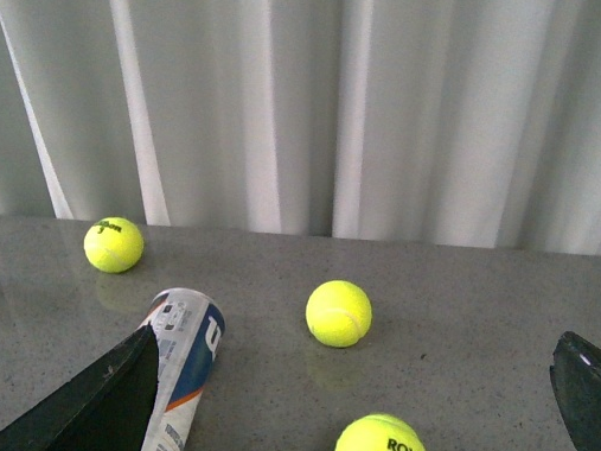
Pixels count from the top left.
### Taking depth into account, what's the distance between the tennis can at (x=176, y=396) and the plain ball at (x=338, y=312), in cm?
16.7

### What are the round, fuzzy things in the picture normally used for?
They are normally hit back and forth with rackets in a game of tennis.

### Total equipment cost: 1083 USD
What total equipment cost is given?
1083 USD

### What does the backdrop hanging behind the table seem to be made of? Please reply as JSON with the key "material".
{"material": "fabric"}

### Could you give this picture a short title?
Tennis balls on a dark tabletop

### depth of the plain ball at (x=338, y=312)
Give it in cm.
45.2

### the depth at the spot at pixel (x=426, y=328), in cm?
51.0

